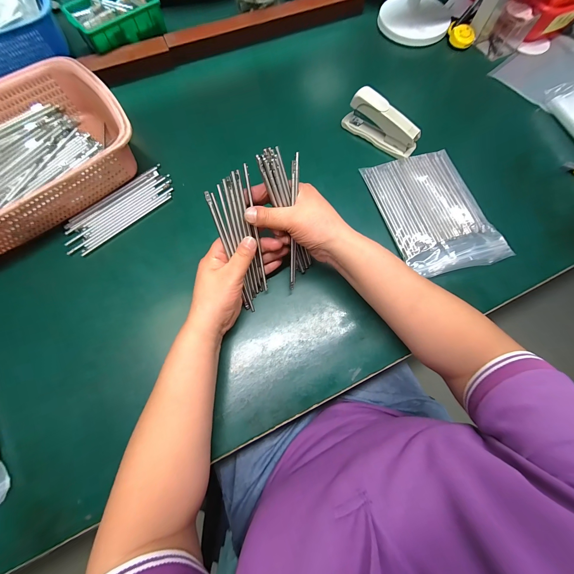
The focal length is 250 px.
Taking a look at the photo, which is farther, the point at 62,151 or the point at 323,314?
the point at 62,151

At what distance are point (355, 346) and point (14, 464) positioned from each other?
394mm

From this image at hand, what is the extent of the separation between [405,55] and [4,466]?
91.0cm

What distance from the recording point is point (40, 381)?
0.298 metres

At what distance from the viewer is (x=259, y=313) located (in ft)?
1.044

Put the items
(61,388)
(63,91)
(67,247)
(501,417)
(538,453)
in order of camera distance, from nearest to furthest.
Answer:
(538,453)
(501,417)
(61,388)
(67,247)
(63,91)

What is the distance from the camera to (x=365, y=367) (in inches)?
11.74

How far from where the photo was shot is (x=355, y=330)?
308 mm

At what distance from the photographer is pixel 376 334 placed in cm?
30.7

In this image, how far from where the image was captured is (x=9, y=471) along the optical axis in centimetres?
25.8

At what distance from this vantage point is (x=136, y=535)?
0.195 m

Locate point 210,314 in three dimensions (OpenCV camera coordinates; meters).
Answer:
(-0.078, 0.028, 0.253)

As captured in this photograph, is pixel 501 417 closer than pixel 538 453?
No

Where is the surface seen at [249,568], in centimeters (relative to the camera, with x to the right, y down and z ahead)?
(-3.0, 22.7, 19.9)

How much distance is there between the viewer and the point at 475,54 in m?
0.473

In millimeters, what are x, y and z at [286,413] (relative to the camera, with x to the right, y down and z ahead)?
(-1, 143, 279)

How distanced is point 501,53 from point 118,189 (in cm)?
76.1

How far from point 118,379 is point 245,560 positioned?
0.231 m

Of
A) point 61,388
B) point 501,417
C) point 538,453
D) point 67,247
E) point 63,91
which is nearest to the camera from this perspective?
point 538,453

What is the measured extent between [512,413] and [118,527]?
0.330 meters

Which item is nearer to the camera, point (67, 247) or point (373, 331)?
point (373, 331)

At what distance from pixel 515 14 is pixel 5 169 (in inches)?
34.83

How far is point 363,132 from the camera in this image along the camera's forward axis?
0.408 metres
